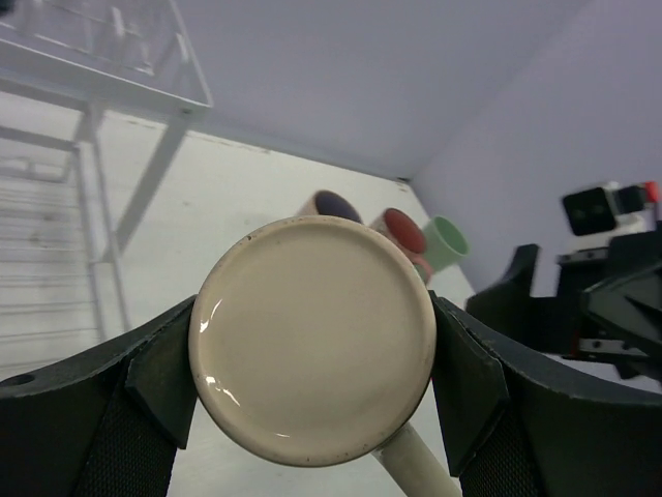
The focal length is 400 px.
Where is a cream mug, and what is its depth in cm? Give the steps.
Location: (313, 328)
Opposite edges: (294, 217), (331, 464)
Size in pixels = sqrt((331 - 294)^2 + (464 - 217)^2) = 250 px
True size ≈ 7.5 cm
Distance from the camera = focal length * true size / size in pixels = 400 * 7.5 / 250 = 12.0 cm
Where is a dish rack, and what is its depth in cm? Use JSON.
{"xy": [60, 228], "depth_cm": 41.4}
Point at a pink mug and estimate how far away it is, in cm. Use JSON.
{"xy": [394, 223], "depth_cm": 63.0}
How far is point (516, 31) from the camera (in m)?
0.791
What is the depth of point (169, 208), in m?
0.517
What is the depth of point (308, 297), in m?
0.127
